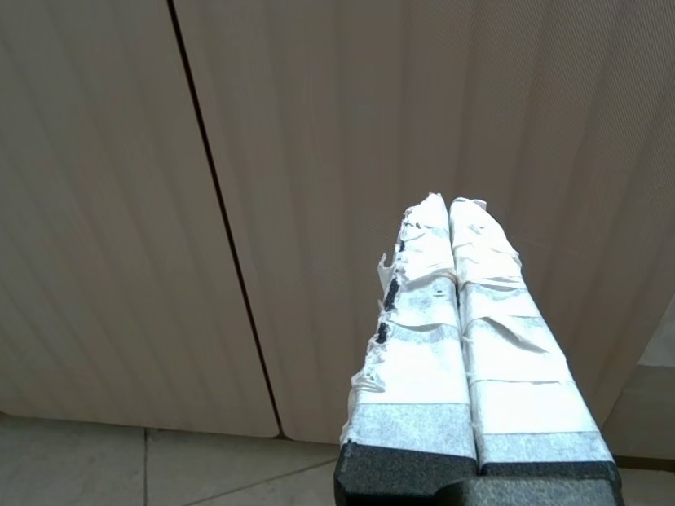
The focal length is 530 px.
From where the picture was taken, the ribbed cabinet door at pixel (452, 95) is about 374 mm away.
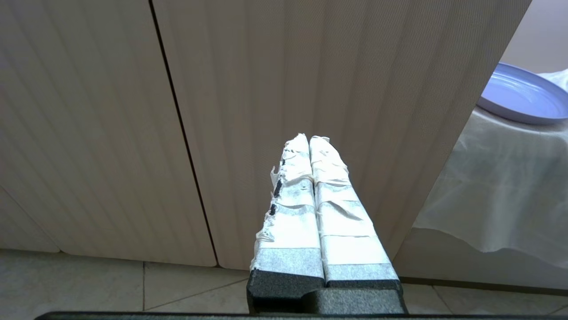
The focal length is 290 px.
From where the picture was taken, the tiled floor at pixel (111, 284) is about 730 mm away.
